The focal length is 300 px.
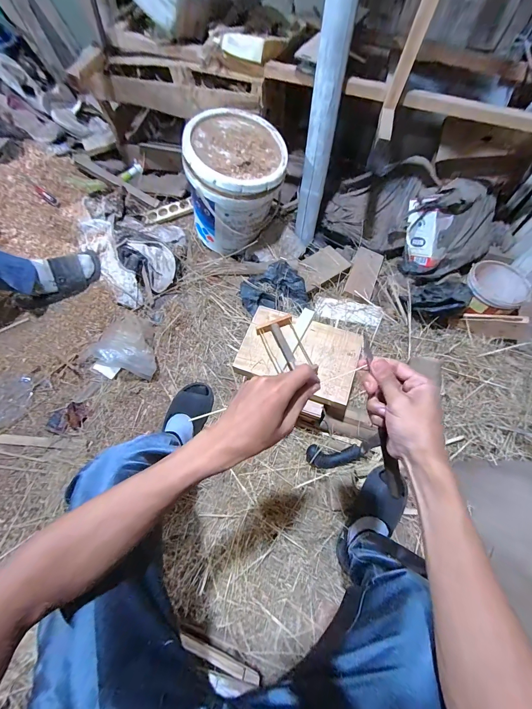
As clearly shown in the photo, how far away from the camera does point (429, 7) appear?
645 millimetres

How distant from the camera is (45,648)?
1.068 feet

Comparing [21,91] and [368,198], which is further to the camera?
[21,91]

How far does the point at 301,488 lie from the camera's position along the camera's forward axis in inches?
29.67

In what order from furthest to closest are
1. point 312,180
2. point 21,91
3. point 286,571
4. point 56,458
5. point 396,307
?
point 21,91, point 396,307, point 312,180, point 56,458, point 286,571

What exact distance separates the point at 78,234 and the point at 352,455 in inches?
43.62

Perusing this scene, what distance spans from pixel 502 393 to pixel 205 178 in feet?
3.29

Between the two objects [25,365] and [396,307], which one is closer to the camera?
[25,365]

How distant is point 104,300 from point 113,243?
0.19 meters

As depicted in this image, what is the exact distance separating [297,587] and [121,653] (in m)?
0.47

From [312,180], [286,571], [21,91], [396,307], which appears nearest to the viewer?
[286,571]

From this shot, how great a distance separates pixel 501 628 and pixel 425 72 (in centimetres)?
155.2

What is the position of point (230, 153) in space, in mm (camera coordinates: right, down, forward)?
(-101, -567, 836)

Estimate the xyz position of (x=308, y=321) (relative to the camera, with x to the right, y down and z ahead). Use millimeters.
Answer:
(110, -84, 765)

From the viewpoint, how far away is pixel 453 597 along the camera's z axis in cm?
25.8

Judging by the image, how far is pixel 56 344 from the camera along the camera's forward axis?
0.87 m

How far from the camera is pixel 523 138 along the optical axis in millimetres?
996

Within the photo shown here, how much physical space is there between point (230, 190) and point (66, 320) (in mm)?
629

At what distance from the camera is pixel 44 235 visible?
99.0 cm

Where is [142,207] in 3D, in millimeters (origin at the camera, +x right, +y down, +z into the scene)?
(-460, -549, 1108)

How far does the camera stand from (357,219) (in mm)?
1110

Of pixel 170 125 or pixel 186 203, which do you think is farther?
pixel 170 125

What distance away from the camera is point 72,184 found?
108.2cm
